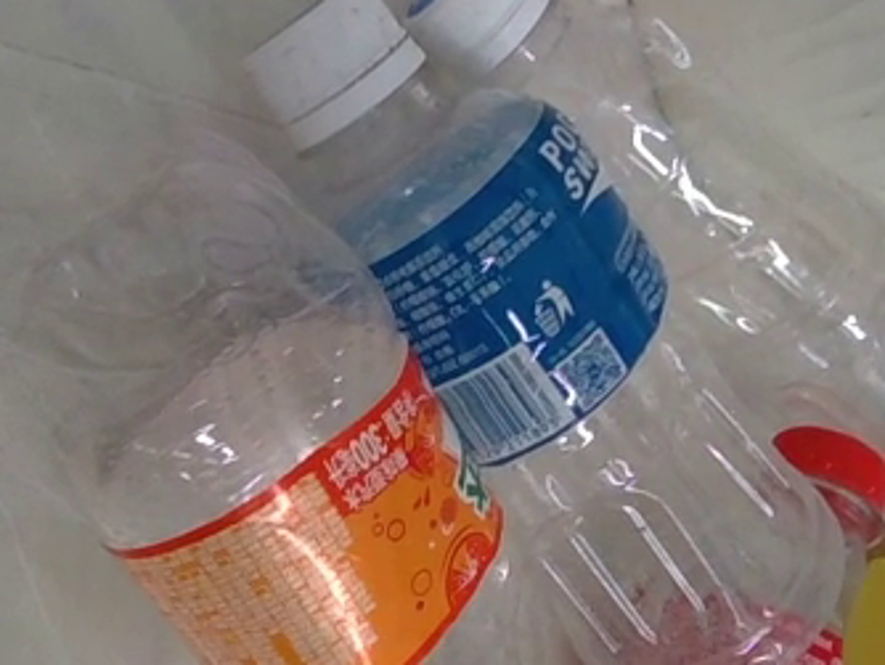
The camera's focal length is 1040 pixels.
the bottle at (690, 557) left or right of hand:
right
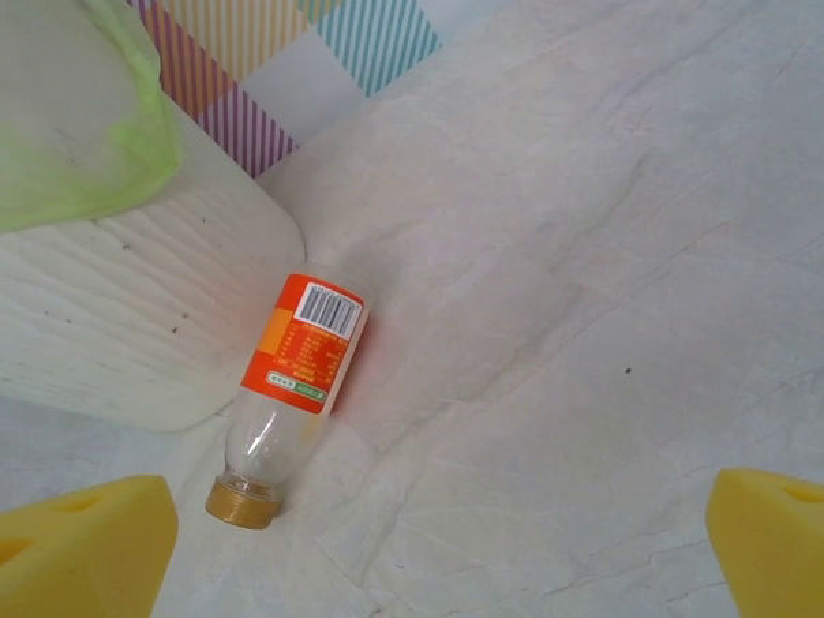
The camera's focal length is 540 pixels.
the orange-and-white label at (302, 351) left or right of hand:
left
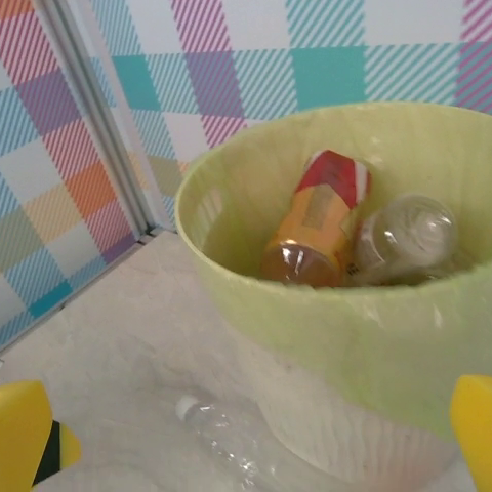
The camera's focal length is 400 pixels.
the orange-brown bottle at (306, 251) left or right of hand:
right
